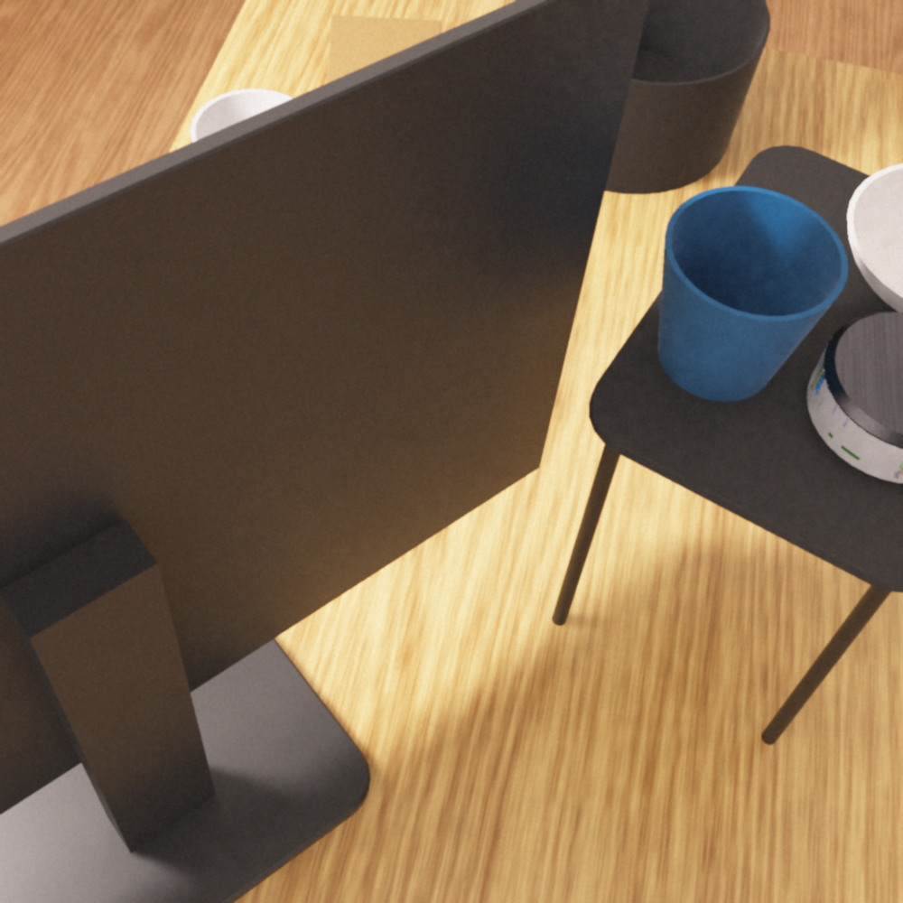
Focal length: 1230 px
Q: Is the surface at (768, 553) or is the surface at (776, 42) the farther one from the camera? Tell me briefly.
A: It would be the surface at (776, 42).
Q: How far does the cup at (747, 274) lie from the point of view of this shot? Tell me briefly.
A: Estimated at 0.62 m.
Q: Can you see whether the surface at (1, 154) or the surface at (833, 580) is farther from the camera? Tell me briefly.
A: The surface at (1, 154) is the farther one.
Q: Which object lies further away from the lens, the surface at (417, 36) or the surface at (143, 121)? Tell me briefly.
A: That's the surface at (143, 121).
